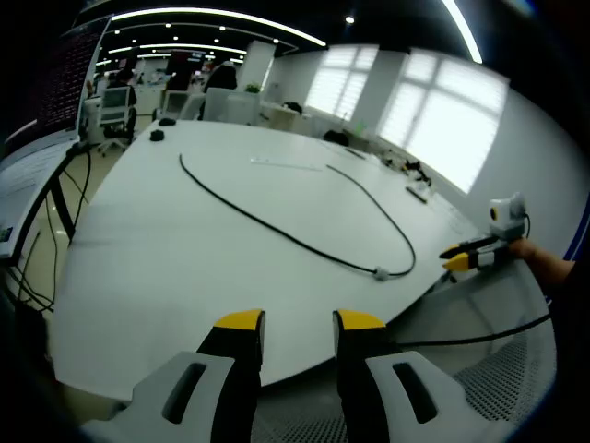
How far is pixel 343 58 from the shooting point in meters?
2.746

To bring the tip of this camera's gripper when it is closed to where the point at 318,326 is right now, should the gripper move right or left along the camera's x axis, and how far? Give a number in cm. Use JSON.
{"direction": "right", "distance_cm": 2.4}

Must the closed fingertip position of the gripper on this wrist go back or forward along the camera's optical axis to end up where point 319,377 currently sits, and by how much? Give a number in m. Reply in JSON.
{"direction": "forward", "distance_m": 0.063}

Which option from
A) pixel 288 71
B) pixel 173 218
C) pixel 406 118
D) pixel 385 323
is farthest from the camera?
pixel 288 71

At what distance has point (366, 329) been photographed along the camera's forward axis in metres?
0.081

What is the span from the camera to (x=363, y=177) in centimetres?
87.6

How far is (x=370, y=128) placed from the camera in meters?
2.587

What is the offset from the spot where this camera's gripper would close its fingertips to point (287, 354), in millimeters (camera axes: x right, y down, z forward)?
(-16, 96, 78)

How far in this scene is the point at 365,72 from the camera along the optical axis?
2457 millimetres

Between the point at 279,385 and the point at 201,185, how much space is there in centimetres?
41.1

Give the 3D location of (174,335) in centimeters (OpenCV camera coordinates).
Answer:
(-13.9, 12.6, 16.2)

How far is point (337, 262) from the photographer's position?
35.4 centimetres

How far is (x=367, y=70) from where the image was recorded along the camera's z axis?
7.951 feet

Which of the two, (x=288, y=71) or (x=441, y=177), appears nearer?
(x=441, y=177)

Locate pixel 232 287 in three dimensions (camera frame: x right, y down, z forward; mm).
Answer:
(-88, 86, 244)

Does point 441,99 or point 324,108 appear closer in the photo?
point 441,99

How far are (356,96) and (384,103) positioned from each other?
61.6cm

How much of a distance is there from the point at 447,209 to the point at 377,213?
1096 millimetres

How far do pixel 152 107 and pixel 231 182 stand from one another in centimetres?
454.5

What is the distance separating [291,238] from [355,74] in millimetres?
3658

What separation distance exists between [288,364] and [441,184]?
2.516m

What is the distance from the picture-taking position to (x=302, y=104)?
371.9cm

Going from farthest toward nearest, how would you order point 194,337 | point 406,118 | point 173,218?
point 406,118 > point 173,218 > point 194,337

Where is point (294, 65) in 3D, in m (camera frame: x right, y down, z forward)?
(-0.088, -4.050, 3.781)

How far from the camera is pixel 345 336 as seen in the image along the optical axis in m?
0.077

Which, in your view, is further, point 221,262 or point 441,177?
point 441,177

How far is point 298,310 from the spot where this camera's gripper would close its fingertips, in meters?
0.147
